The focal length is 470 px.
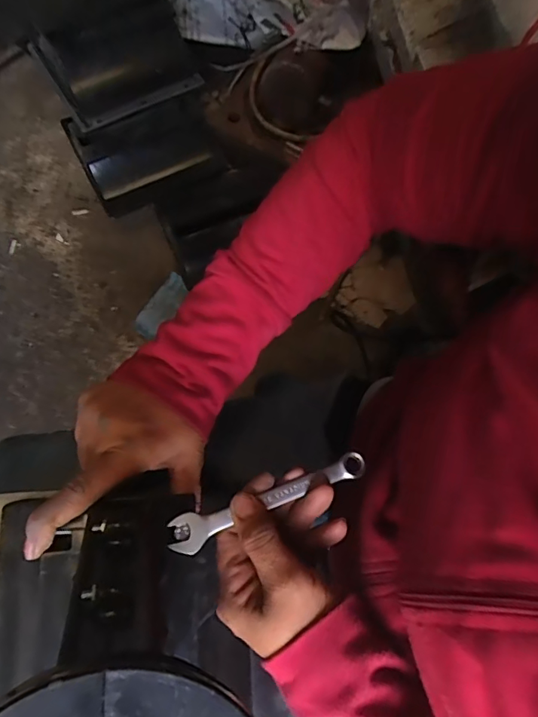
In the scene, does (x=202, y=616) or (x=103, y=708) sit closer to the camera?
(x=103, y=708)

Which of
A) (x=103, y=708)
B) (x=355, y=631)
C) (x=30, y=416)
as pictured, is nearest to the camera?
(x=103, y=708)

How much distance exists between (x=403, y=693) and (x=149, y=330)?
28.80 inches

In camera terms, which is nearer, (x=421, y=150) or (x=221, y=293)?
(x=421, y=150)

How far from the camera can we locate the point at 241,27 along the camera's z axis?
1.015 metres

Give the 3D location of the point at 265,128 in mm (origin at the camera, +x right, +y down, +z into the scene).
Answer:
(-6, -447, 918)

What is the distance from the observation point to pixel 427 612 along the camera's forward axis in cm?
20.7

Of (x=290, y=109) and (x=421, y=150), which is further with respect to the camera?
(x=290, y=109)

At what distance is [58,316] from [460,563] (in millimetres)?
850

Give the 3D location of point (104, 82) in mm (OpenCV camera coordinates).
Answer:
(-285, -480, 823)

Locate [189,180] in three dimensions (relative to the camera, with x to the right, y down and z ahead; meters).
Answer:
(-0.149, -0.336, 0.893)

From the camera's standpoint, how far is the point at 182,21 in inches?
39.60

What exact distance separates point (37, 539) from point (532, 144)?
318 millimetres

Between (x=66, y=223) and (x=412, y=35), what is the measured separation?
68.8 cm

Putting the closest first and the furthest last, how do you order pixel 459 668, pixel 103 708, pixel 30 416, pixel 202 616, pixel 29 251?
pixel 103 708 → pixel 459 668 → pixel 202 616 → pixel 30 416 → pixel 29 251

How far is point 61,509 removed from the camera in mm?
265

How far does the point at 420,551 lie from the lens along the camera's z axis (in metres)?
0.226

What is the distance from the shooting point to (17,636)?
0.994 ft

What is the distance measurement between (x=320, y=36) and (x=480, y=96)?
768 millimetres

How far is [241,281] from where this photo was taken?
0.331 meters

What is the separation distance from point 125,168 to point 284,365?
463mm

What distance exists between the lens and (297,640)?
0.247 metres

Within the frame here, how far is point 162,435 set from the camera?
0.302m
